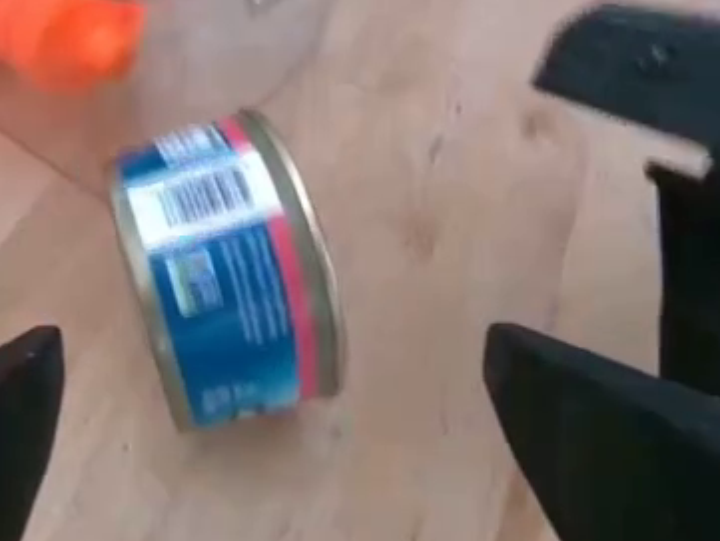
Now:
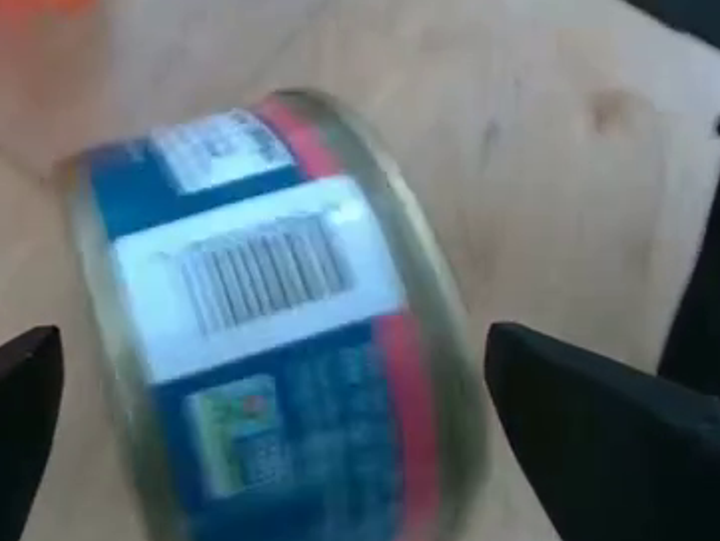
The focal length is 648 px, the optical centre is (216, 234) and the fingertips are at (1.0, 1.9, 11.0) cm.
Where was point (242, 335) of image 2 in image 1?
[191, 226]
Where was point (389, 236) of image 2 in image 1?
[275, 180]
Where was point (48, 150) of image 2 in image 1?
[99, 167]
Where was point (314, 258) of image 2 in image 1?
[230, 188]
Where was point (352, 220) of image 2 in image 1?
[254, 172]
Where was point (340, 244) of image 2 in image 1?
[244, 182]
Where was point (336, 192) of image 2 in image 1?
[247, 160]
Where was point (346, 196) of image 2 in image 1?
[253, 161]
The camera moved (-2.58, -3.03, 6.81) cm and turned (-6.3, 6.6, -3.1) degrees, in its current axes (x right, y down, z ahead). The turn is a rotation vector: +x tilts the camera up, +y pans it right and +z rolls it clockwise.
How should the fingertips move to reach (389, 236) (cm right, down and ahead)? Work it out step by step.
Match in image 1: (275, 180)
Lens distortion: small
With the camera's turn undone = (275, 180) rotated by (6.3, -6.6, 3.1) degrees = (205, 109)
Disparity in x = 205 − 389 = -184 px
Pixels from centre = 205 − 216 = -11 px
Depth = (focal length × move right − pixels from centre × move ahead) / disparity = (648 × (-2.58) − (-11) × 6.81) / (-184) = (-1671.84 − (-74.91)) / (-184) = -1596.93 / (-184) = 8.7 cm
Right of the camera = (x − centre x) × depth / focal length = (389 − 216) × 8.7 / 648 = 2.3 cm
Down from the camera = (y − centre y) × depth / focal length = (236 − 234) × 8.7 / 648 = 0.0 cm
From the fingertips = (right, down, depth) − fingertips = (2.3, 0.0, 8.7) − (1.0, 1.9, 11.0) = (1.3, -1.9, -2.3) cm
Between the fingers? no
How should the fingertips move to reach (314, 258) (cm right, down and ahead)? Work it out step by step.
Match in image 1: (230, 188)
Lens distortion: small
With the camera's turn undone = (230, 188) rotated by (6.3, -6.6, 3.1) degrees = (159, 114)
Disparity in x = 159 − 314 = -155 px
Pixels from centre = 159 − 216 = -57 px
Depth = (focal length × move right − pixels from centre × move ahead) / disparity = (648 × (-2.58) − (-57) × 6.81) / (-155) = (-1671.84 − (-388.17)) / (-155) = -1283.67 / (-155) = 8.3 cm
Right of the camera = (x − centre x) × depth / focal length = (314 − 216) × 8.3 / 648 = 1.3 cm
Down from the camera = (y − centre y) × depth / focal length = (258 − 234) × 8.3 / 648 = 0.3 cm
From the fingertips = (right, down, depth) − fingertips = (1.3, 0.3, 8.3) − (1.0, 1.9, 11.0) = (0.3, -1.6, -2.7) cm
Between the fingers? no
